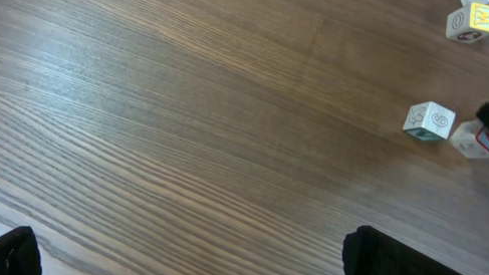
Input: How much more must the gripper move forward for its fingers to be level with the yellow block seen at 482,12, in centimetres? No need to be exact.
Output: 30 cm
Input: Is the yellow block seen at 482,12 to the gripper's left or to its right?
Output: Right
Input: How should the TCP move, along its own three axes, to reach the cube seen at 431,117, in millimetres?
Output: 238 mm to the right, then 61 mm down, then 229 mm forward
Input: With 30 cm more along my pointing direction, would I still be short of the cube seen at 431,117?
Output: No
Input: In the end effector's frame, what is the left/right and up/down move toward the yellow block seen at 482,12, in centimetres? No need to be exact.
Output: 31 cm to the right, then 3 cm up
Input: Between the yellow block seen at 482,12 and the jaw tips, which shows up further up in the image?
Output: The yellow block seen at 482,12
